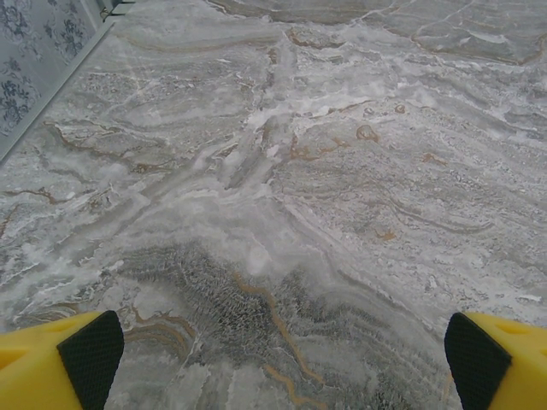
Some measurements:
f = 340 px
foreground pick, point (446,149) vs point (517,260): Point (517,260)
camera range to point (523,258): 15.9 centimetres
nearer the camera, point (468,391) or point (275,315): Point (468,391)
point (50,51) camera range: 35.0 centimetres
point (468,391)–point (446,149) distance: 15.4 centimetres
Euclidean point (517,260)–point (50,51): 44.5 centimetres
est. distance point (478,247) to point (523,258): 2.0 centimetres
